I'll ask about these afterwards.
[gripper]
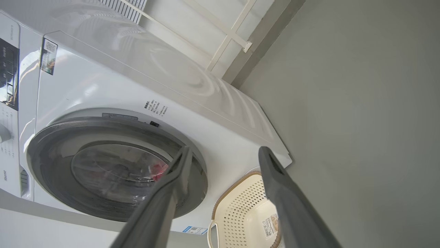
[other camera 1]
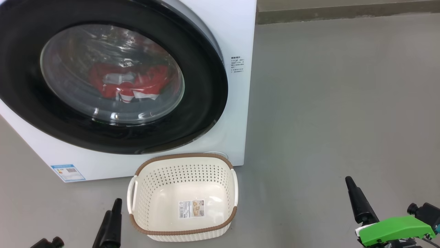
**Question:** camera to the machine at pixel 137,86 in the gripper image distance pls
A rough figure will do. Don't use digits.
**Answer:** Three hundred sixty millimetres

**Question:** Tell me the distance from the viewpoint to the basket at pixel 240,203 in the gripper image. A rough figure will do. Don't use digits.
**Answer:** Six hundred forty-five millimetres

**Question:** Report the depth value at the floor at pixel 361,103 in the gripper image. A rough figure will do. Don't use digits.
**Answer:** Four hundred seventy millimetres

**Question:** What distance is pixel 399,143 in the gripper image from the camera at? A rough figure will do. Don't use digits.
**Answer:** Three hundred sixty millimetres

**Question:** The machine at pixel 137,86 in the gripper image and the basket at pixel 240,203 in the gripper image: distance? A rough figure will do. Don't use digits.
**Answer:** Five hundred forty-seven millimetres

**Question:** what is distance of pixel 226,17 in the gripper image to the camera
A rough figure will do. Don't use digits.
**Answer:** One thousand fifty-nine millimetres

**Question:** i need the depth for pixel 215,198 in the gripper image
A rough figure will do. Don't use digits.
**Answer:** Six hundred fifty millimetres

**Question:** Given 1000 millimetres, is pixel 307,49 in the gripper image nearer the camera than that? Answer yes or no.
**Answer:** Yes

